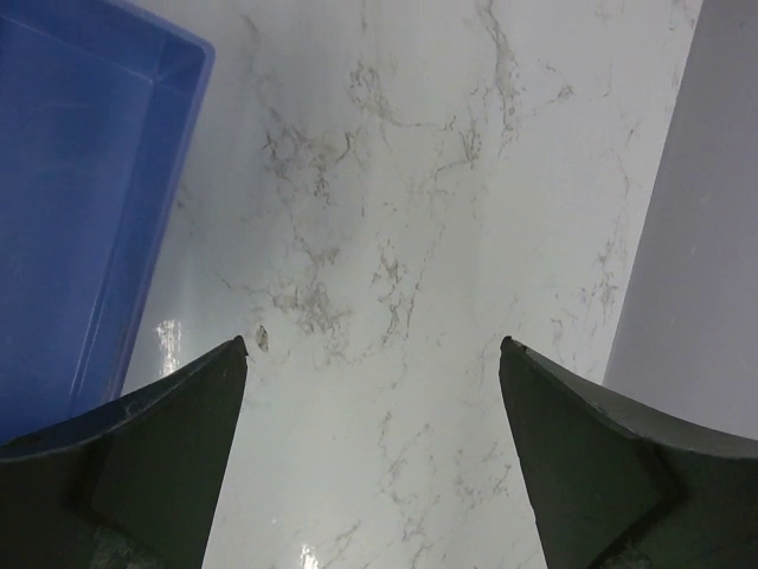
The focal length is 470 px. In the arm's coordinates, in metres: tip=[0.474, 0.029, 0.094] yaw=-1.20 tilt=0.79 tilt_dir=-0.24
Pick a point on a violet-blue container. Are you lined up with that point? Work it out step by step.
Violet-blue container: at (83, 178)
Where the gripper would land if lowered straight down: (289, 296)
Gap right in the image ≈ -0.074 m
Gap up in the image ≈ 0.055 m
Image right, in the arm's axes = (cos(yaw), sin(yaw)) = (cos(-1.20), sin(-1.20)) = (0.362, -0.932)
Image up, in the arm's axes = (-sin(yaw), cos(yaw)) = (0.932, 0.362)
Move = gap right × image right + gap up × image up = -0.074 × (0.362, -0.932) + 0.055 × (0.932, 0.362) = (0.024, 0.089) m
Goal = tip + move = (0.474, 0.029) + (0.024, 0.089) = (0.498, 0.118) m
Distance to move = √(0.024² + 0.089²) = 0.092 m
Lined up (within 0.02 m)? 0.092 ≥ 0.02, so no
